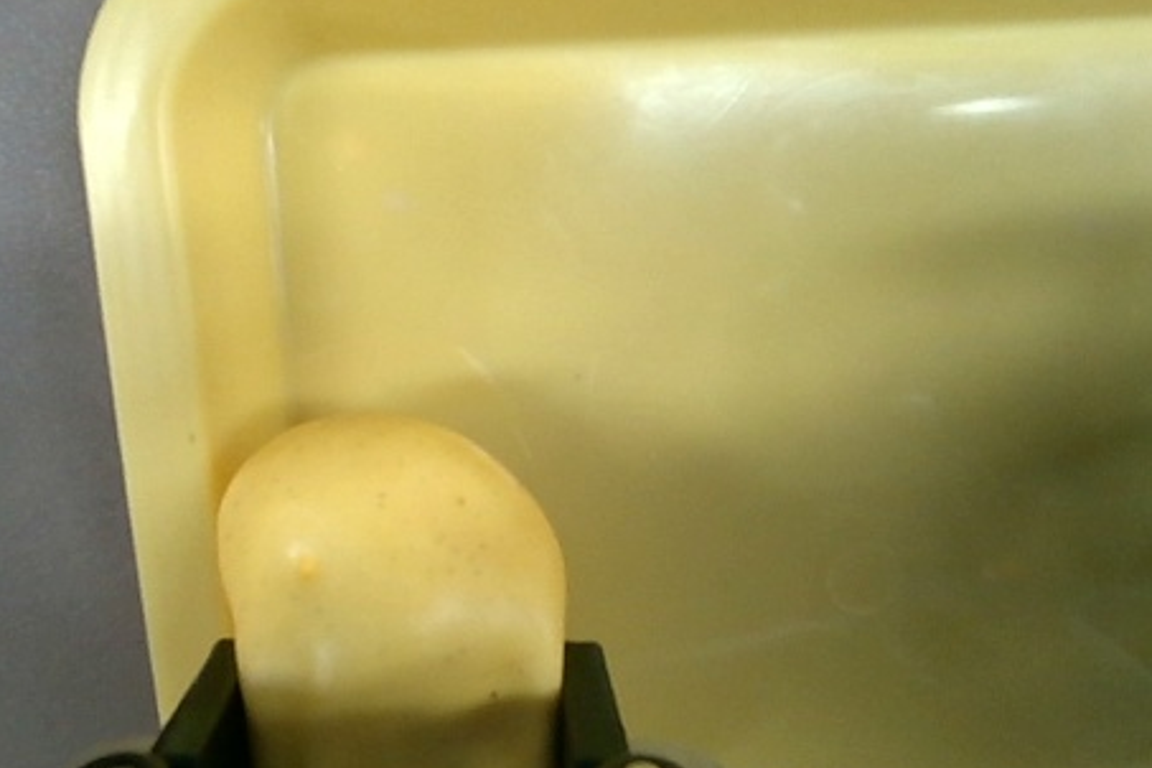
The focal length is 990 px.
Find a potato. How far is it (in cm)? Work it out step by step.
Position in the image: (387, 558)
Endpoints: (243, 694), (563, 649)
Apparent span = √((563 - 243)² + (694 - 649)²) = 323 px
Actual span ≈ 4.6 cm
Depth = focal length × actual span / apparent span = 990 × 4.6 / 323 = 14.1 cm
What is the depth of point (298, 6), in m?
0.16
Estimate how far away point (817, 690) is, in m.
0.21
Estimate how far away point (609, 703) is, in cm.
13.9
